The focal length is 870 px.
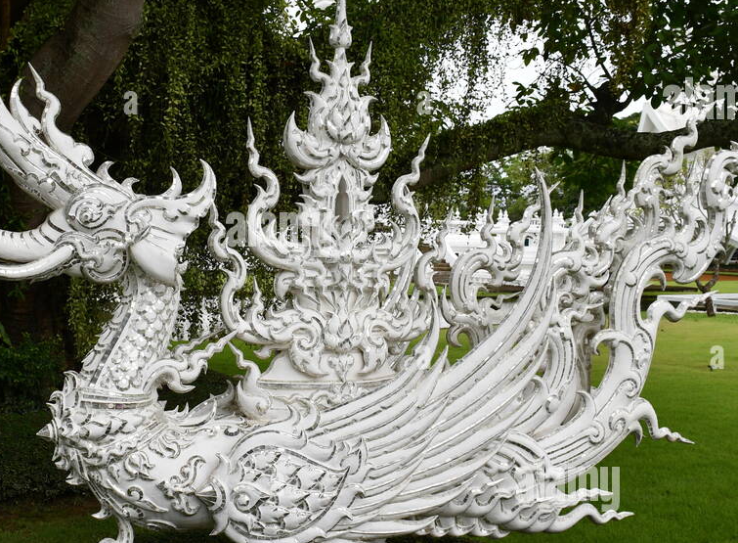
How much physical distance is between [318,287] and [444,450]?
79 cm

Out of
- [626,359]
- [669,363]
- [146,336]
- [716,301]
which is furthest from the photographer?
[716,301]

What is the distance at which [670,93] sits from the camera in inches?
297

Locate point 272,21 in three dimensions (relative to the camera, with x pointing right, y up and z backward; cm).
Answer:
(-76, 196, -680)

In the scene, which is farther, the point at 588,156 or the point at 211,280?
the point at 588,156

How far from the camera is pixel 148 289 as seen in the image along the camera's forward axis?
3.06m

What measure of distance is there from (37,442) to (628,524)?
13.3 ft

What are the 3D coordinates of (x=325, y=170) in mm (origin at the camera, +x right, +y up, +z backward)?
(-180, 405, -3511)

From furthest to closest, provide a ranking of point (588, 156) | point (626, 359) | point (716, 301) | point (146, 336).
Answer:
point (716, 301)
point (588, 156)
point (626, 359)
point (146, 336)

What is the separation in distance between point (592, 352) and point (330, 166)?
1.44 meters

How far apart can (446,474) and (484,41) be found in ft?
16.4

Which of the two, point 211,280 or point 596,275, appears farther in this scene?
point 211,280

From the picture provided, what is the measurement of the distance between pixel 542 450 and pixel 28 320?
476 cm

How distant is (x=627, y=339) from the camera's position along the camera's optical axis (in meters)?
3.66

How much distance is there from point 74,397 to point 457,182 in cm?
521

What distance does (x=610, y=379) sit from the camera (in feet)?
11.9

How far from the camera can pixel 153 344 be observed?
119 inches

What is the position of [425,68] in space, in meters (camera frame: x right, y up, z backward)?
(0.45, 1.66, -7.23)

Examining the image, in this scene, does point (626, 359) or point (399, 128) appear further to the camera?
point (399, 128)

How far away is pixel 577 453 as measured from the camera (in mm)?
3487

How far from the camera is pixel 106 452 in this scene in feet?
9.21

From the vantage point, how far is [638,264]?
12.2 ft

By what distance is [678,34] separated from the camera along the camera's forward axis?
773 cm
